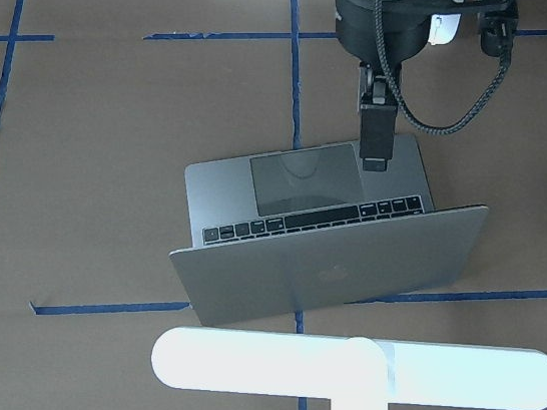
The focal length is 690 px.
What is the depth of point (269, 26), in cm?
100.7
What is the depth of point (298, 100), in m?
0.956
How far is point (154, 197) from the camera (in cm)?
88.4
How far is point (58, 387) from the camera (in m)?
0.782
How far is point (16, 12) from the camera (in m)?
0.995
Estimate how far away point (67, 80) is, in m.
0.955
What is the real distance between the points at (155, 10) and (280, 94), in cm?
23.6
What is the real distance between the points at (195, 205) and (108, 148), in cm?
15.0
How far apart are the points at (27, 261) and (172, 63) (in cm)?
33.1
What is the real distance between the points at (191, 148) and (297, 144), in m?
0.139
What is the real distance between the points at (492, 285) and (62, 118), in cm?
60.3
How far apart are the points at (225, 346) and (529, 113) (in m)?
0.644
